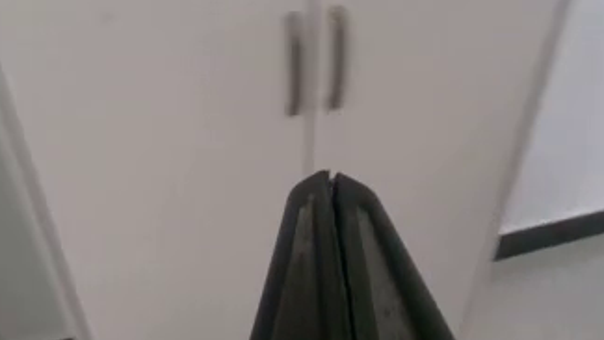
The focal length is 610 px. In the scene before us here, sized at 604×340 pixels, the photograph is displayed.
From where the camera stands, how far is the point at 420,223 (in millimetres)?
641

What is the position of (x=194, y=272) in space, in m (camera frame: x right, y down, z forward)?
(-0.104, 0.098, 0.578)

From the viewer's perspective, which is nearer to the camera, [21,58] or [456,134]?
[21,58]

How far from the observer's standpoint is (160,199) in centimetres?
51.1

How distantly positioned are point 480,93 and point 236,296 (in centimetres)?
30.4

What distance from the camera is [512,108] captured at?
1.915 feet

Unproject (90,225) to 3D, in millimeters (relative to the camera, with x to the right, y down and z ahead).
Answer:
(-175, 47, 500)

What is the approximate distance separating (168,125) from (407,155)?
0.226 meters

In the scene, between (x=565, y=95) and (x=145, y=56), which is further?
(x=565, y=95)

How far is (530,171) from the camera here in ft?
3.590

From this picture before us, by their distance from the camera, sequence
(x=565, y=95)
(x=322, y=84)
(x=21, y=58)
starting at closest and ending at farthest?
(x=21, y=58) → (x=322, y=84) → (x=565, y=95)

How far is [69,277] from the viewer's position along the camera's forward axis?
1.718 ft

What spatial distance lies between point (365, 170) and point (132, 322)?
0.269m

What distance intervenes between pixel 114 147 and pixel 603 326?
926 millimetres

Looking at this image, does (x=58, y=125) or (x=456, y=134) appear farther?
(x=456, y=134)

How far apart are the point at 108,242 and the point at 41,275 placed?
0.393 m

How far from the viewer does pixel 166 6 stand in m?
0.420

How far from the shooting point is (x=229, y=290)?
2.003ft

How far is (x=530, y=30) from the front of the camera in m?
0.538

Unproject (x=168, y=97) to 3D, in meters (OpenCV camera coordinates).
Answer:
(-0.100, -0.053, 0.460)

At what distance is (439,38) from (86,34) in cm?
27.2

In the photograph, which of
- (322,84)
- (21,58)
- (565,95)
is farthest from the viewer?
(565,95)

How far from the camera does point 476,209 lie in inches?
25.77
